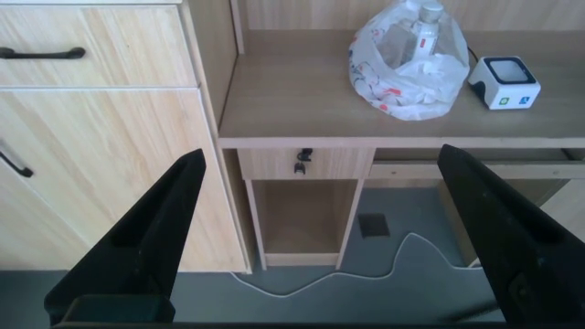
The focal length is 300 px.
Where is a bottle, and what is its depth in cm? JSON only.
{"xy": [421, 42], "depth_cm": 49.6}
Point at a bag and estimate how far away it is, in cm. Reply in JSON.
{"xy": [411, 90], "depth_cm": 51.3}
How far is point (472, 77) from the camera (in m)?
0.603
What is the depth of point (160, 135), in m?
0.504
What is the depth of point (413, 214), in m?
1.105
